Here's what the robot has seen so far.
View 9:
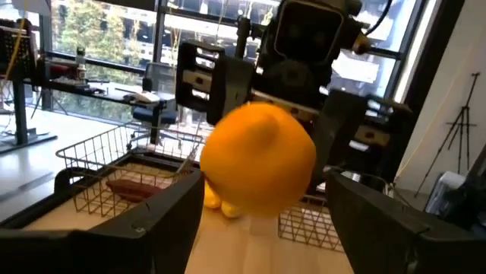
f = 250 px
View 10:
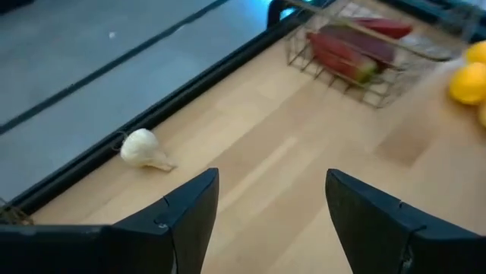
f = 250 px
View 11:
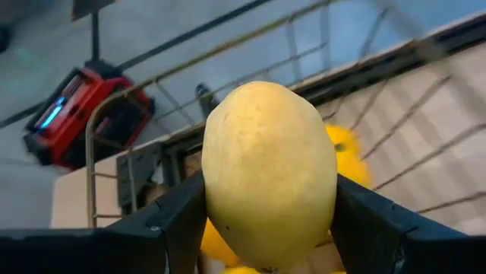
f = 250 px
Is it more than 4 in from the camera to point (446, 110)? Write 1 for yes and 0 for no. 1
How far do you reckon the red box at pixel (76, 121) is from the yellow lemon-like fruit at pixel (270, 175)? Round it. 50 in
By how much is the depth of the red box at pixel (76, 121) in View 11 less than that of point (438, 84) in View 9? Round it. 72 in
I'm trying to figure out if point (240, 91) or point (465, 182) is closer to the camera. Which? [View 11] point (240, 91)
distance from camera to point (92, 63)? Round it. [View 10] 62 in
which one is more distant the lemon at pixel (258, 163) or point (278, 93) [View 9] point (278, 93)
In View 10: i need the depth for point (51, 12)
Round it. 73 in
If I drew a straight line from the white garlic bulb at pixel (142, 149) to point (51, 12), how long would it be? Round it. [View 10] 90 in
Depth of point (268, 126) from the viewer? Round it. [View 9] 4 in
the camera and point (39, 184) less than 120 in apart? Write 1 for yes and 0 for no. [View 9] 1
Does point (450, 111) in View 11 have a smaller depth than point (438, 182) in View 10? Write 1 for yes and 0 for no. 1
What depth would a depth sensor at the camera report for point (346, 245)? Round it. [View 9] 3 in
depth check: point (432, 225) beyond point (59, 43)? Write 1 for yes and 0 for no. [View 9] 0
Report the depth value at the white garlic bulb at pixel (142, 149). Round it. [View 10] 12 in
